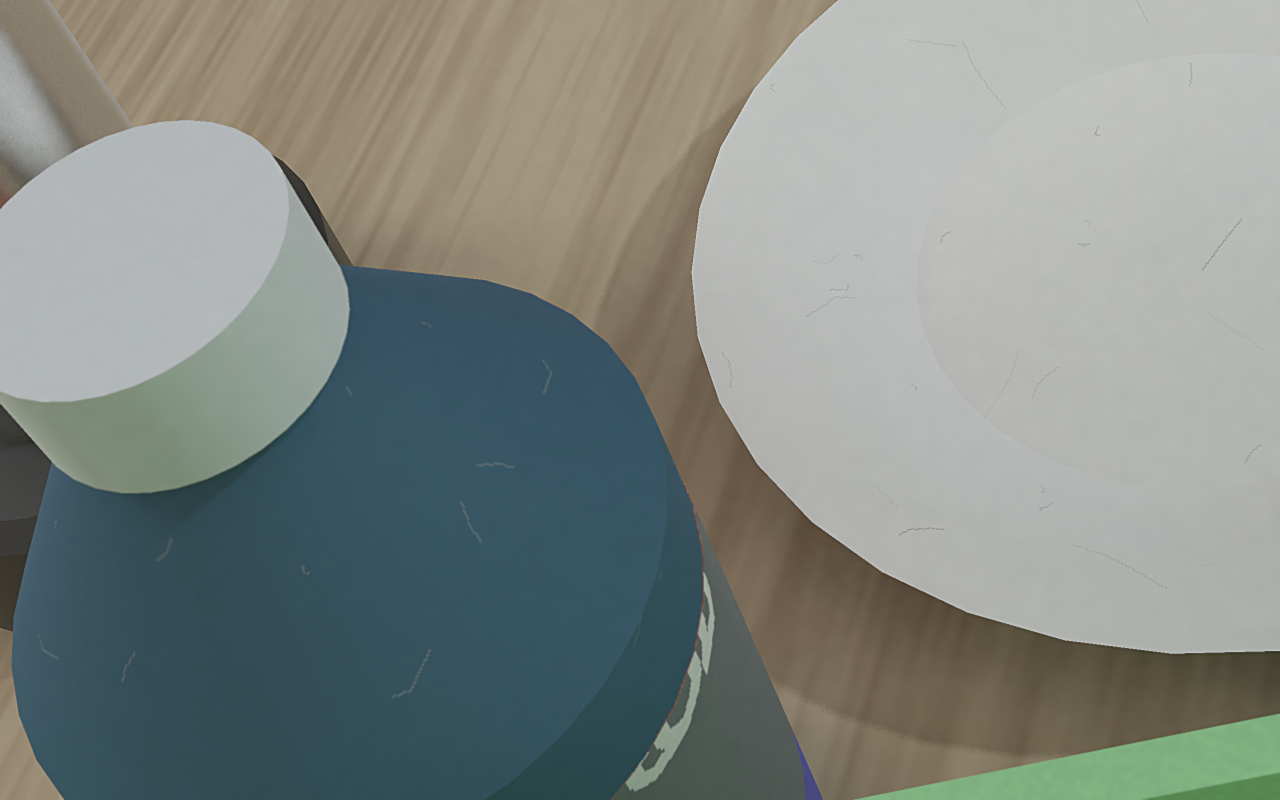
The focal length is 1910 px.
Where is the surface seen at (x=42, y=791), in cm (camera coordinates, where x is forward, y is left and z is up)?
(31.2, 9.8, -6.4)

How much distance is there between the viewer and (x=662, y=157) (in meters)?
0.361

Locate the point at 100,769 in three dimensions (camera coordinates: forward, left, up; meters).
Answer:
(0.176, 0.050, -0.034)

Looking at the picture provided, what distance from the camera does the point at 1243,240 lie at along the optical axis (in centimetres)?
30.9

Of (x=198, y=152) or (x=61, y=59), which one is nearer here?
(x=198, y=152)

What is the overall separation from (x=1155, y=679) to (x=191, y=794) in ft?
0.501

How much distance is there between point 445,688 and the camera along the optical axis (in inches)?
6.62

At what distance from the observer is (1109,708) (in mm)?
272

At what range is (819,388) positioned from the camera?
0.302 metres

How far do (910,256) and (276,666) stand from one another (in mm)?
183

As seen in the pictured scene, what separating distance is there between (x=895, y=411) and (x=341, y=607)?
0.497 feet

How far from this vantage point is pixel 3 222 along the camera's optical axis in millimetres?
163

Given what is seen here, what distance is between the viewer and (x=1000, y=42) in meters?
0.342

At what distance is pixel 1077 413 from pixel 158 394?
0.599 feet

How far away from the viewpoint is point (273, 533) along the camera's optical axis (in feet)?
0.533

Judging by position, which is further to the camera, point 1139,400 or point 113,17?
point 113,17

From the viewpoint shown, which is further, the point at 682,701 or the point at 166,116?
the point at 166,116
